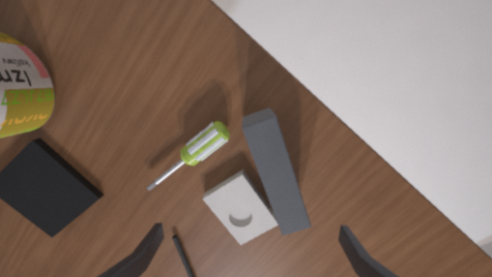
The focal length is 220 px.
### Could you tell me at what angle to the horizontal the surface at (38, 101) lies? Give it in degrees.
approx. 90°

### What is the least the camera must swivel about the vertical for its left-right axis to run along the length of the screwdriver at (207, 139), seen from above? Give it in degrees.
approx. 38°

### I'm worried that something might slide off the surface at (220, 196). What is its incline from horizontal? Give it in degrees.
approx. 0°

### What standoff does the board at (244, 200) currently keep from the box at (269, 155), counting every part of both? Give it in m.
approx. 0.005 m

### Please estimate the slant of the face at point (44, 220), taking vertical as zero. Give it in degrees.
approx. 90°

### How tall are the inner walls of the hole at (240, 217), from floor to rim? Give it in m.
approx. 0.003 m

